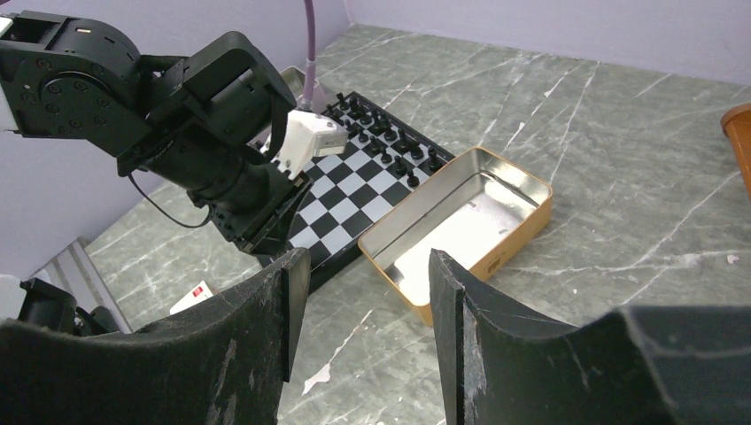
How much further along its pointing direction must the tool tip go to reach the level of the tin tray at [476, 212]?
Estimated 215 millimeters.
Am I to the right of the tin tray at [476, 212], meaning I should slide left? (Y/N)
N
